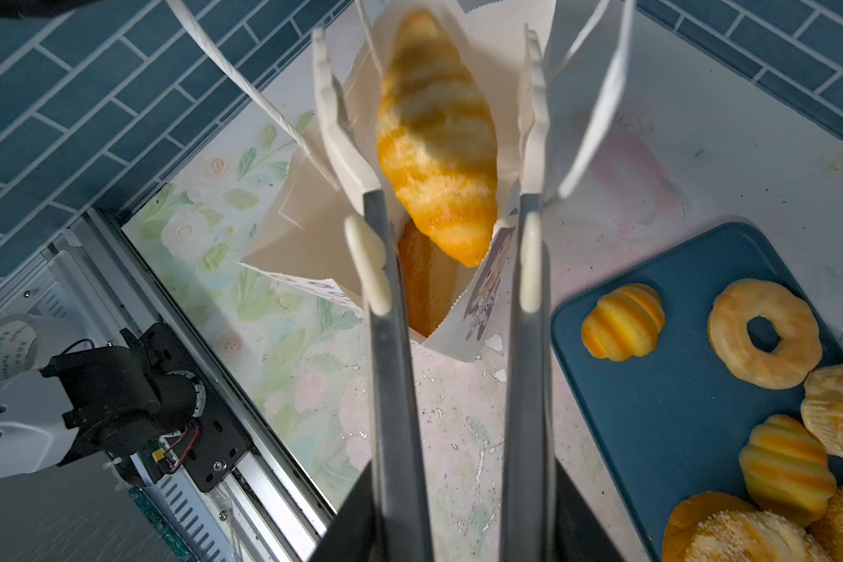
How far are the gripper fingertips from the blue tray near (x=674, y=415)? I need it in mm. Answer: About 397 mm straight-line.
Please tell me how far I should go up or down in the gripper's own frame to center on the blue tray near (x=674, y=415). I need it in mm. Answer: The TCP, moving up or down in gripper coordinates to center on the blue tray near (x=674, y=415), needs to go 229 mm down.
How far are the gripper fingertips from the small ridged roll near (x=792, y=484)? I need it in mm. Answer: About 414 mm straight-line.
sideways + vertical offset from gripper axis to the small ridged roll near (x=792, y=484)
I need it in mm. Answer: It's 307 mm right and 232 mm down in the gripper's frame.
